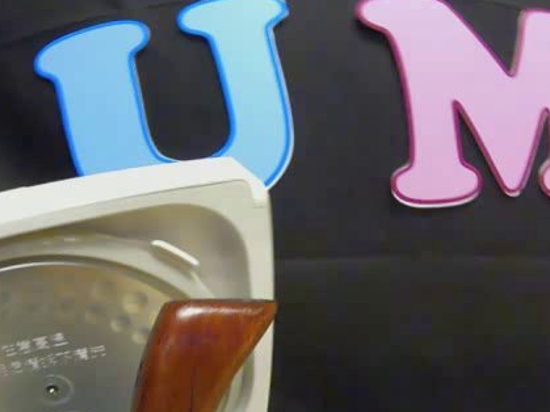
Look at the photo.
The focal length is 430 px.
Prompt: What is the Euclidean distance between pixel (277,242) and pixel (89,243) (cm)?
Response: 37.1 centimeters or so.

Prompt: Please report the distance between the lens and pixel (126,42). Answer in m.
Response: Approximately 0.467 meters.

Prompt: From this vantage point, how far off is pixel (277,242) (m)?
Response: 0.505 meters or so.

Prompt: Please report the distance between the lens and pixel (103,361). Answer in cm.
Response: About 16.0 centimeters from the camera.

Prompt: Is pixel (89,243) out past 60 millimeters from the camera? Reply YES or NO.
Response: YES

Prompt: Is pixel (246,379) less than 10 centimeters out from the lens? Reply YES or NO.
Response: NO

